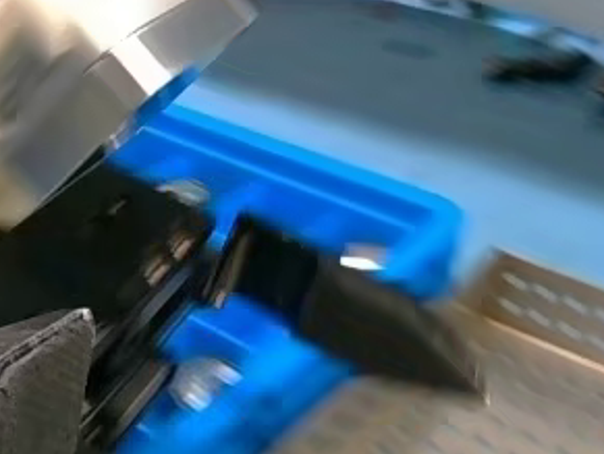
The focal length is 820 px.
Query: Which is nearest the camera out of point (245, 168) and point (484, 430)? Reply in plain English.
Result: Closer: point (484, 430)
Query: Which of these two is further from the camera: point (5, 208), point (465, 440)? Reply in plain English.
Result: Point (465, 440) is the more distant one.
Query: Which of point (88, 44) or point (245, 146) is the shorter distance from the camera? Reply in plain English.
Result: point (88, 44)
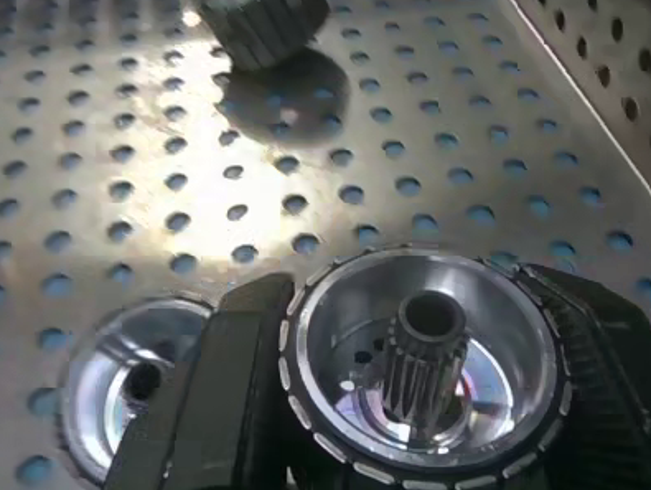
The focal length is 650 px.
Query: Which is nearest the camera out of point (124, 94) and point (165, 457)? Reply in plain English.
Result: Closer: point (165, 457)
Query: Which of these two is further from the camera: point (539, 48), point (213, 489)? Reply in plain English.
Result: Point (539, 48) is the more distant one.
